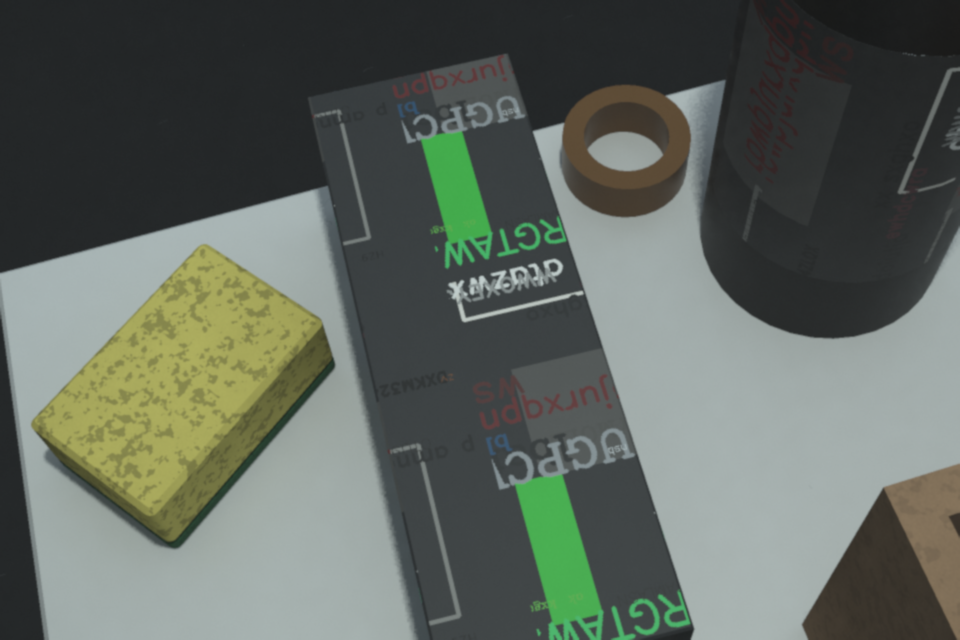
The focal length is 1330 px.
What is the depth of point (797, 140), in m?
0.39
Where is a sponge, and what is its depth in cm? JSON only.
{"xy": [187, 393], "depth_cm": 43.9}
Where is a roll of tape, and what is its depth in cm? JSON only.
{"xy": [632, 118], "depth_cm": 51.6}
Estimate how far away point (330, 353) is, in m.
0.47
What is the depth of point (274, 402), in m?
0.45
